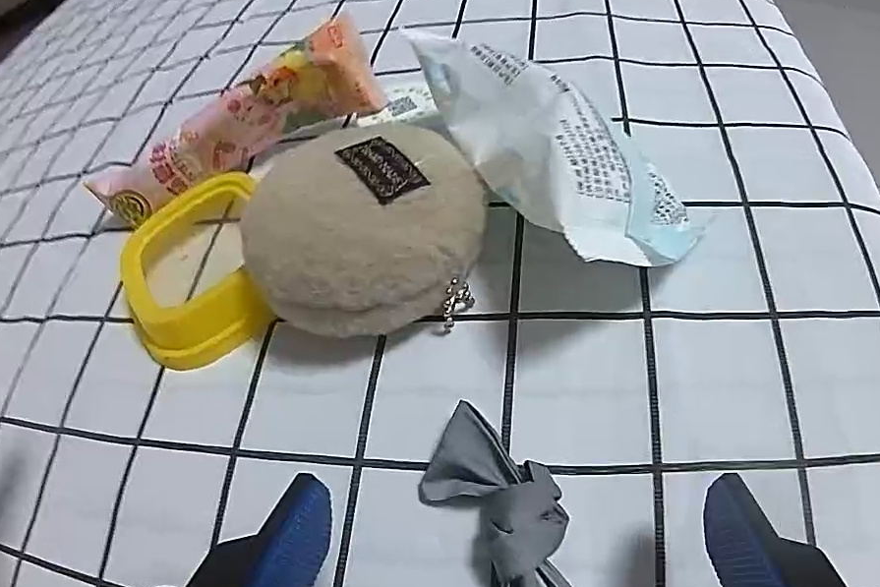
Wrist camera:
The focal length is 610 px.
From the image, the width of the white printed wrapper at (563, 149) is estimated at 4 cm.
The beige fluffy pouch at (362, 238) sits 15 cm from the camera.
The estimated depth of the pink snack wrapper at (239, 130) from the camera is 21 cm.
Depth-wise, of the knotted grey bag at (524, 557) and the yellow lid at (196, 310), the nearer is the knotted grey bag.
